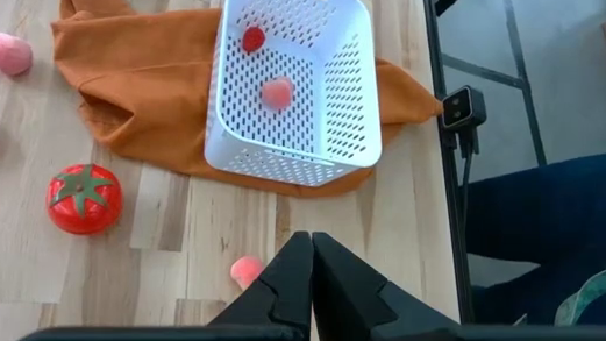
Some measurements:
### In the left-right direction, how far is the tomato at x=85, y=192 from the fingers? (in mm) A rough figure will do. Answer in JSON. Count right as positive.
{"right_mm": -156}

### What is the projected distance from the fingertips to the tomato at x=85, y=192 along the approach direction? (in mm) A rough figure will do. Answer in JSON.
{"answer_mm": 160}

### In the left-right direction, how far is the white basket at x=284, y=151 from the fingers? (in mm) A rough figure will do. Answer in JSON. Positive means right.
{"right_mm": -10}

